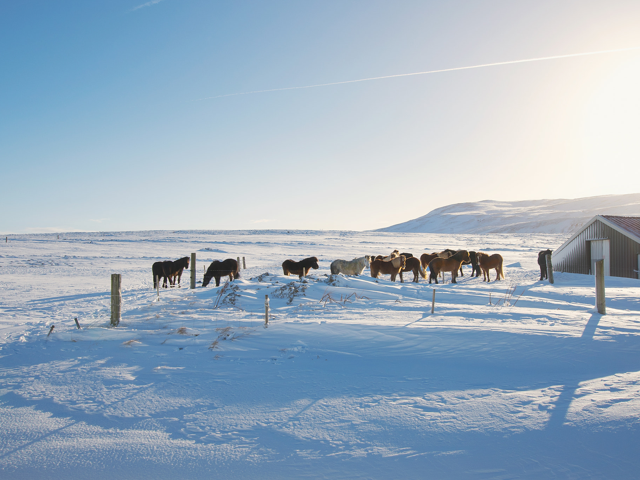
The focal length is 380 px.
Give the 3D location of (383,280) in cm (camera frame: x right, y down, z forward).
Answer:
(274, 177, 1646)

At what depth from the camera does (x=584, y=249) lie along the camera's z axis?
20411 mm

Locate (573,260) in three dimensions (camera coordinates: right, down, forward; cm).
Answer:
(1406, 117, 2097)

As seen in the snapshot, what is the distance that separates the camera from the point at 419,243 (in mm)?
60478

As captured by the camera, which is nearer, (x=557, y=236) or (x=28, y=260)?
(x=28, y=260)

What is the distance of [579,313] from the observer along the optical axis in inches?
358

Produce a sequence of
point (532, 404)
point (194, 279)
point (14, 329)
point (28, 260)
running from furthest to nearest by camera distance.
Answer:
point (28, 260), point (194, 279), point (14, 329), point (532, 404)

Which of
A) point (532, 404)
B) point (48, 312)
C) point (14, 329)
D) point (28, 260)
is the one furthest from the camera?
point (28, 260)

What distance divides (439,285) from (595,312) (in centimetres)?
749

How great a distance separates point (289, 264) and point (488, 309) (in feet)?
39.7

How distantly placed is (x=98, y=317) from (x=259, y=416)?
267 inches

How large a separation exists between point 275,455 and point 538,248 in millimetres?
52759

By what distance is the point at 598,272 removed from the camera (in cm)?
852

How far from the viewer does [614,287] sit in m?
14.8

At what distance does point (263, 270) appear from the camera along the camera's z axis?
83.3 ft

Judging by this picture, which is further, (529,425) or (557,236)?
(557,236)

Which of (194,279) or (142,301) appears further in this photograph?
(194,279)

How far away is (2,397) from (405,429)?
489cm

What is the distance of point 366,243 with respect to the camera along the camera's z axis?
57.9 metres

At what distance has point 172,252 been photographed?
38.5m

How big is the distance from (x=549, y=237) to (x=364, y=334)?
7594 cm

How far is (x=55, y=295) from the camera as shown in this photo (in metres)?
13.8

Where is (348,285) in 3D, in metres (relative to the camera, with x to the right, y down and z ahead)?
(1.02, 1.65, 13.75)
